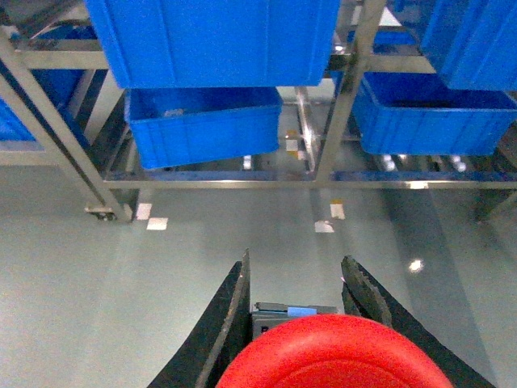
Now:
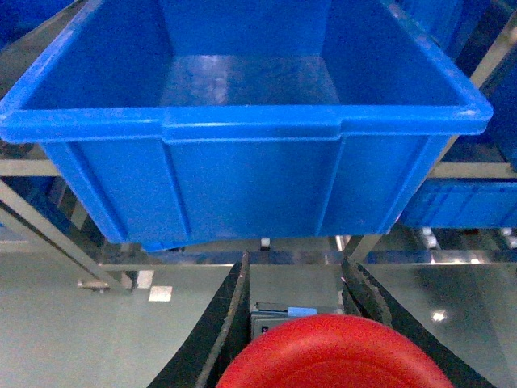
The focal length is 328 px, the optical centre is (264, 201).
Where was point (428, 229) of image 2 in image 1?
[388, 156]
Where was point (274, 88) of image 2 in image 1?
hidden
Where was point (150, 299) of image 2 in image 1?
[148, 228]
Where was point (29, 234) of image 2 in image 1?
[48, 143]
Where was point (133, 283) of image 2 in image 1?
[133, 214]
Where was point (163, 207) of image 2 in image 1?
[157, 43]
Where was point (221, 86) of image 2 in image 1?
hidden
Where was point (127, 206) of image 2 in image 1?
[132, 43]
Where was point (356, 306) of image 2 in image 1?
on the gripper
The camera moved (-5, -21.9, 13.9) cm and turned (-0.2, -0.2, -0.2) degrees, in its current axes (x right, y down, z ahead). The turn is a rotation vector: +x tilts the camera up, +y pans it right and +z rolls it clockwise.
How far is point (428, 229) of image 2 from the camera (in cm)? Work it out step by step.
Same point in image 1: (388, 156)
Lens distortion: small
Without the rotation = (388, 156) rotated by (0.2, 0.2, 0.2) degrees = (390, 155)
Disparity in y = 155 - 229 = -74 px
Pixels from centre = 155 - 201 = -46 px
Depth = (focal length × move down - pixels from centre × move ahead) / disparity = (328 × (-21.9) - (-46) × 13.9) / (-74) = (-7183.2 - (-639.4)) / (-74) = -6543.8 / (-74) = 88.4 cm
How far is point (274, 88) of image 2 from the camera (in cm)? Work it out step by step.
Same point in image 1: hidden, so can't triangulate
Depth by eye ≈ 58.6 cm
